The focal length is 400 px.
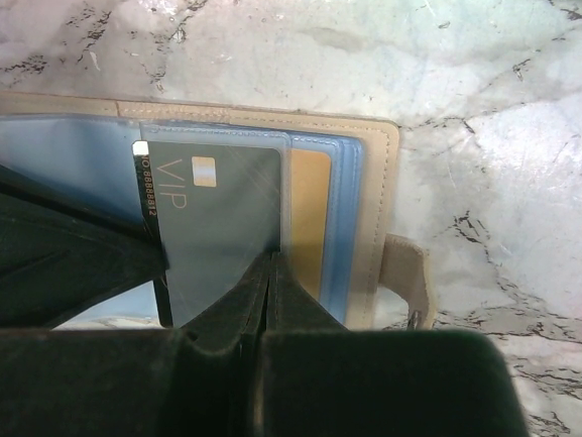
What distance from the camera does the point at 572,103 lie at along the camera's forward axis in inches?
4.51

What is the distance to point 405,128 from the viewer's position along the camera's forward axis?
12.8 centimetres

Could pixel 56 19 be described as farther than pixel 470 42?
Yes

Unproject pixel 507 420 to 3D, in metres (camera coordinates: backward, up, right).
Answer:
(-0.030, -0.015, 0.016)

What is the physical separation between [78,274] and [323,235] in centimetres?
8.8

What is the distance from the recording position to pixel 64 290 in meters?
0.137

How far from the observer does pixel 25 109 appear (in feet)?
0.523

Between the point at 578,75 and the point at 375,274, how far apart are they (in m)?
0.088

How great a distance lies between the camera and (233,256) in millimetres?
154

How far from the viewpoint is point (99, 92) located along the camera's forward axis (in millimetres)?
149

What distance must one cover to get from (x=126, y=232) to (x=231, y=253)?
0.042 meters

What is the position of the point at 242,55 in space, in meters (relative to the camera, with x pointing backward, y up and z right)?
(-0.131, 0.055, -0.016)

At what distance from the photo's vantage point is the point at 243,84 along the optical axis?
135 mm

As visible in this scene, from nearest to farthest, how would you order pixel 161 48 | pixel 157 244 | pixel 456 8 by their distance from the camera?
pixel 456 8 < pixel 161 48 < pixel 157 244

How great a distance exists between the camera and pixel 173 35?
133 mm

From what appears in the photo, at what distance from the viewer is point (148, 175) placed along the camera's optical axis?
146mm

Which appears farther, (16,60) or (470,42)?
(16,60)

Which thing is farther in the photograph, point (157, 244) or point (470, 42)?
point (157, 244)

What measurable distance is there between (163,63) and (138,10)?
18 mm

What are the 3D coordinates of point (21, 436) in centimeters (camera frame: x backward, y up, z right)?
(-2.9, -1.6, -2.0)

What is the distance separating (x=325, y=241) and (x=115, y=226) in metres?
0.080

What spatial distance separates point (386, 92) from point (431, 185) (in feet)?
0.114

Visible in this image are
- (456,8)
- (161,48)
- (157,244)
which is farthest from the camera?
(157,244)
